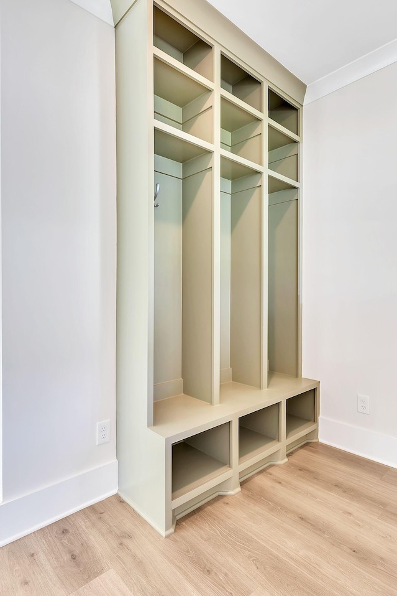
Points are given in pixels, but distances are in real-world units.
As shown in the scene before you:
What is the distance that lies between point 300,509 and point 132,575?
83 cm

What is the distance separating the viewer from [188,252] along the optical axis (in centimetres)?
209

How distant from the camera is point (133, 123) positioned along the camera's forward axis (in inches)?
65.9

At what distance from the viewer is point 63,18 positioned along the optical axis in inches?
63.2

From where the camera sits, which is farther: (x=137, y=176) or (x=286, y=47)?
(x=286, y=47)

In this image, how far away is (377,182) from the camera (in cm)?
212

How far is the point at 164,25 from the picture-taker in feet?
5.85

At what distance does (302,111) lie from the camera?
2.51 m

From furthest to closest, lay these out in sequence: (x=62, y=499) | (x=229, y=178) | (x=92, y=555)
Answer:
(x=229, y=178) > (x=62, y=499) > (x=92, y=555)

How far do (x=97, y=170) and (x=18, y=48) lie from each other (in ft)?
1.88

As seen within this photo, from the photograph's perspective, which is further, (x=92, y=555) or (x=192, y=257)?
(x=192, y=257)

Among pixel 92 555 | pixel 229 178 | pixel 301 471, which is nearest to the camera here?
pixel 92 555

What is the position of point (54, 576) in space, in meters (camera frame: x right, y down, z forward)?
(-0.54, 1.04, 1.26)

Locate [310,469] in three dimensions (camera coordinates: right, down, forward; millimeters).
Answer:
(669, 1023, 2019)

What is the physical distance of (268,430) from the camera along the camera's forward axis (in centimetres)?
216

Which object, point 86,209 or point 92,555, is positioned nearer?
point 92,555

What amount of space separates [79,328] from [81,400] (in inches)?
14.3

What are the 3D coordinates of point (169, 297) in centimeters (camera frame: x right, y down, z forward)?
(-18, -1, 213)

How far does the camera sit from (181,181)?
2.16 m

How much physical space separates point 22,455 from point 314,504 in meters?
1.42

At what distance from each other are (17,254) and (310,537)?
177 centimetres

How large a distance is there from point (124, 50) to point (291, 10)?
2.97ft

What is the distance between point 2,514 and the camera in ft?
4.67
